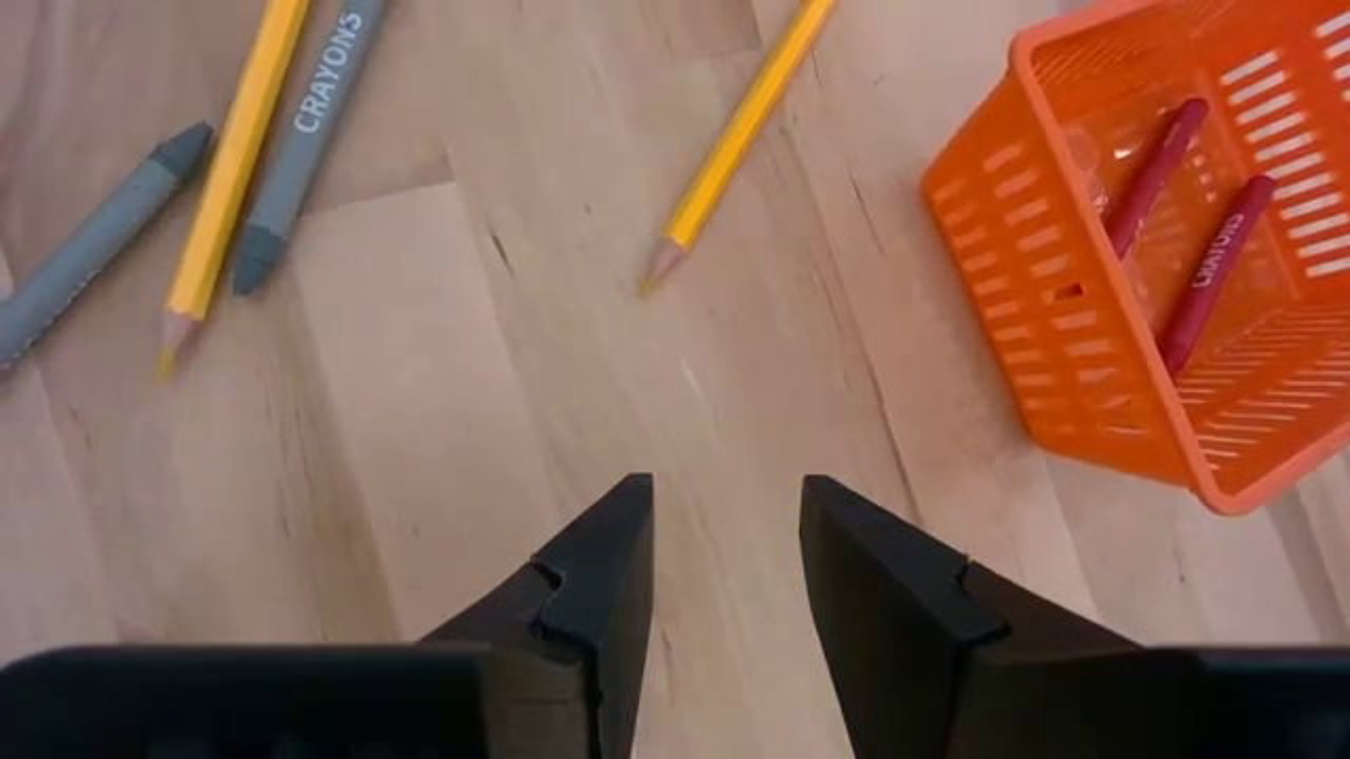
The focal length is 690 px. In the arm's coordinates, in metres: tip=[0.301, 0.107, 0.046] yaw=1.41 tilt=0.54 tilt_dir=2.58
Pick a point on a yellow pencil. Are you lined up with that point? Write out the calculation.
Yellow pencil: pixel (785, 62)
Spot straight below the gripper: (658, 493)
Gap right in the image: about 0.035 m
Gap up in the image: about 0.117 m
Image right, in the arm's axes = (cos(yaw), sin(yaw)) = (cos(1.41), sin(1.41)) = (0.160, 0.987)
Image up, in the arm's axes = (-sin(yaw), cos(yaw)) = (-0.987, 0.160)
Move = gap right * image right + gap up * image up = 0.035 * (0.160, 0.987) + 0.117 * (-0.987, 0.160) = (-0.110, 0.053) m
Target = tip + move = (0.301, 0.107) + (-0.110, 0.053) = (0.191, 0.160) m
Length of the move = sqrt((-0.110)^2 + 0.053^2) = 0.122 m
Lined up (within 0.02 m)? 0.122 >= 0.02, so no
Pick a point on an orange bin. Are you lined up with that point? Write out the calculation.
Orange bin: pixel (1226, 431)
Spot straight below the gripper: (658, 493)
Gap right in the image: about 0.138 m
Gap up in the image: about 0.015 m
Image right, in the arm's axes = (cos(yaw), sin(yaw)) = (cos(1.41), sin(1.41)) = (0.160, 0.987)
Image up, in the arm's axes = (-sin(yaw), cos(yaw)) = (-0.987, 0.160)
Move = gap right * image right + gap up * image up = 0.138 * (0.160, 0.987) + 0.015 * (-0.987, 0.160) = (0.007, 0.139) m
Target = tip + move = (0.301, 0.107) + (0.007, 0.139) = (0.308, 0.246) m
Length of the move = sqrt(0.007^2 + 0.139^2) = 0.139 m
Lined up (within 0.02 m)? 0.139 >= 0.02, so no
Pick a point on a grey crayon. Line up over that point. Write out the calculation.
Grey crayon: pixel (264, 235)
Spot straight below the gripper: (658, 493)
Gap right in the image: about -0.089 m
Gap up in the image: about 0.056 m
Image right, in the arm's axes = (cos(yaw), sin(yaw)) = (cos(1.41), sin(1.41)) = (0.160, 0.987)
Image up, in the arm's axes = (-sin(yaw), cos(yaw)) = (-0.987, 0.160)
Move = gap right * image right + gap up * image up = -0.089 * (0.160, 0.987) + 0.056 * (-0.987, 0.160) = (-0.070, -0.079) m
Target = tip + move = (0.301, 0.107) + (-0.070, -0.079) = (0.231, 0.028) m
Length of the move = sqrt((-0.070)^2 + (-0.079)^2) = 0.106 m
Lined up to begin with (within 0.02 m)? 0.106 >= 0.02, so no
